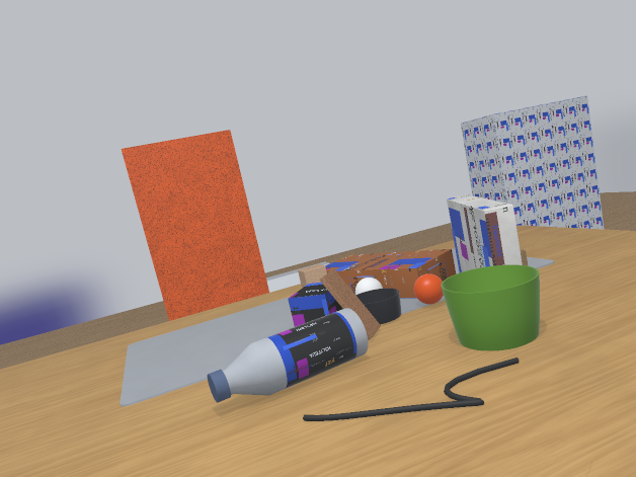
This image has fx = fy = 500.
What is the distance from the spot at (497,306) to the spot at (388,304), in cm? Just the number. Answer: 19.2
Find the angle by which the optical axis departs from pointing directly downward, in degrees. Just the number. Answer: 83
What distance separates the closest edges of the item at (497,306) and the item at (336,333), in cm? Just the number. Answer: 9.3
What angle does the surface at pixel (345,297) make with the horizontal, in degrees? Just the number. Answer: 61
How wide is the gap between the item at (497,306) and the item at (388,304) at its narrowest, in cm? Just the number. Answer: 10.6
